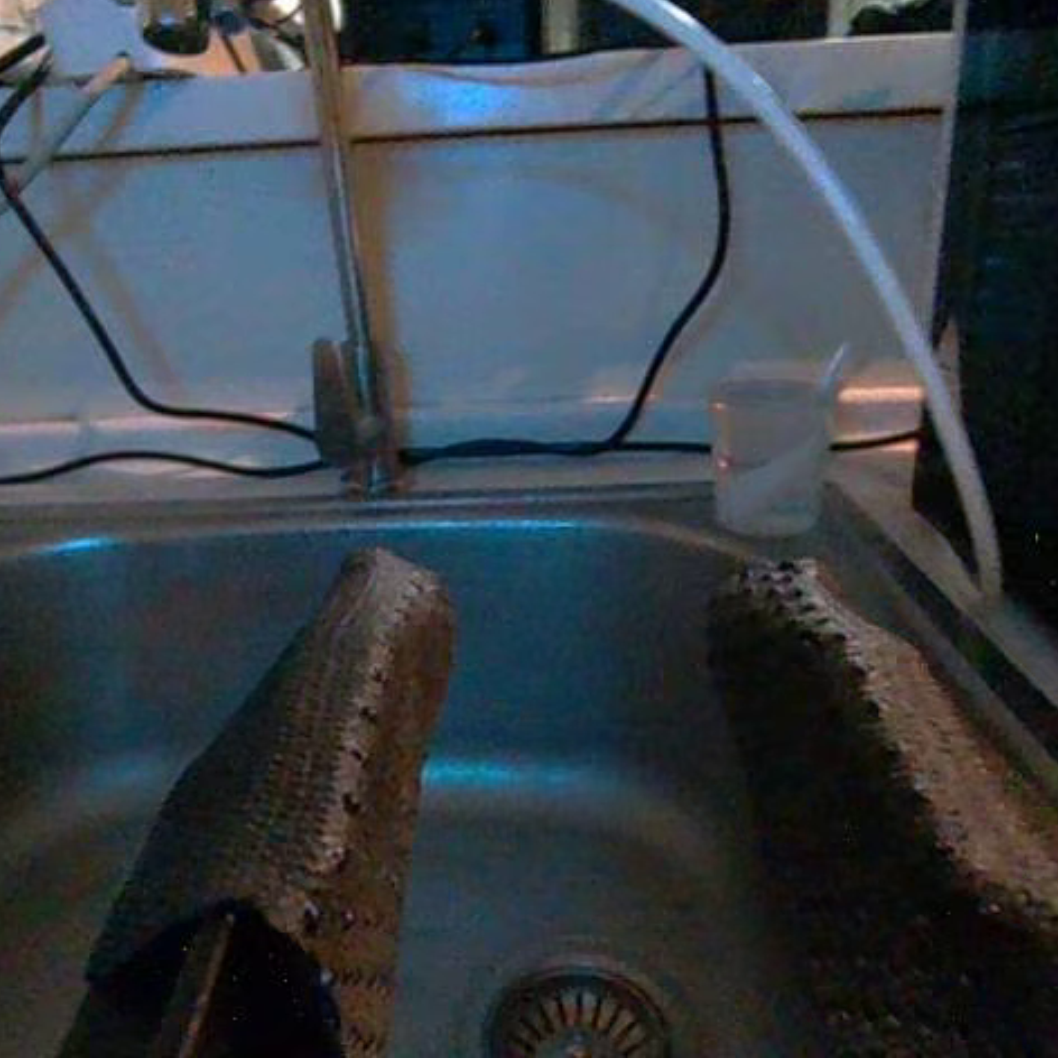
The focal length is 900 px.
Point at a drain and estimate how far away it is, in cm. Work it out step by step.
Location: (579, 1014)
Edge pixels: (492, 1012), (664, 1012)
Size in pixels = 664 - 492 = 172 px
Real size ~ 8.0 cm
Depth = focal length * real size / size in pixels = 900 * 8.0 / 172 = 41.9 cm
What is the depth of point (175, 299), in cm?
55.0
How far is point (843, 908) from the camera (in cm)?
7.1
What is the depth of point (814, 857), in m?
0.076
